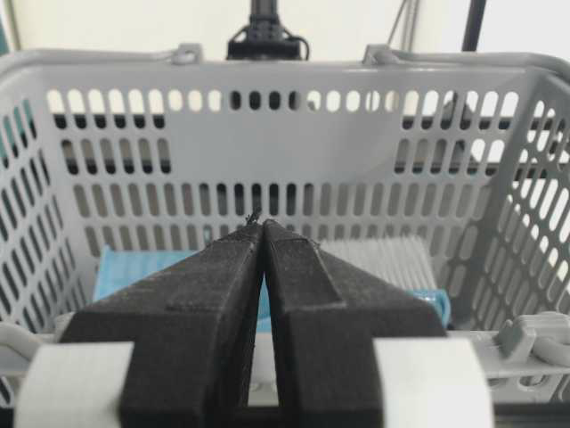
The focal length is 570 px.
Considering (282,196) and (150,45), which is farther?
(150,45)

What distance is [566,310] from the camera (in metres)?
0.406

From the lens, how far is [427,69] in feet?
1.453

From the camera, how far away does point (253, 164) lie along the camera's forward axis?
511 millimetres

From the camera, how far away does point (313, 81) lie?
1.486ft

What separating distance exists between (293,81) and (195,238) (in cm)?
18.7

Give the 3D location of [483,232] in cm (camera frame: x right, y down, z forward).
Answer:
(20.0, 2.1, 54.3)

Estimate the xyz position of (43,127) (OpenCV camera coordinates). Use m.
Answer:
(-0.188, -0.067, 0.460)

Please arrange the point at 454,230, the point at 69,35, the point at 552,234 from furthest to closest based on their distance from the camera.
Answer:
1. the point at 69,35
2. the point at 454,230
3. the point at 552,234

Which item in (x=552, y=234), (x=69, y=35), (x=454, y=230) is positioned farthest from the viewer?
(x=69, y=35)

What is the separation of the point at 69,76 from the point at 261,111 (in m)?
0.156

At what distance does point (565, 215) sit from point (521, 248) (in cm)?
6.2

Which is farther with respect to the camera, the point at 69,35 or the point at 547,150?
the point at 69,35

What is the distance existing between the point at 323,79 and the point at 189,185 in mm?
165

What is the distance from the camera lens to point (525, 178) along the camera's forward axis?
19.09 inches

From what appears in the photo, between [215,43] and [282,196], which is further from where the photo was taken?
[215,43]

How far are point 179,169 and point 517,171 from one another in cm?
30.3

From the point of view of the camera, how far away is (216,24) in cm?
107.1

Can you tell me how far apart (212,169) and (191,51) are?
4.39 inches

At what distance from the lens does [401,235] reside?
557 mm

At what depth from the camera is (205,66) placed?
17.42 inches

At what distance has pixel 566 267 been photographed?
1.361 feet

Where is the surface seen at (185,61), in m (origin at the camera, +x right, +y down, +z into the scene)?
(-0.070, -0.118, 0.446)
